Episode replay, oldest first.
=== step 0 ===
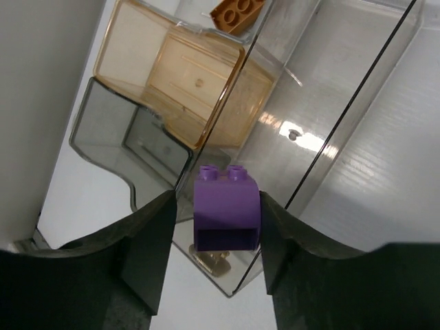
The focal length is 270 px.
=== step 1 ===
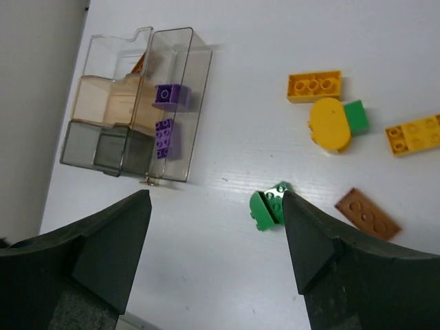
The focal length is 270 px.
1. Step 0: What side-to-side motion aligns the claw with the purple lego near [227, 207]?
Right: 0.006m.
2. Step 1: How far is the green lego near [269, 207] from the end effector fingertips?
0.194m.
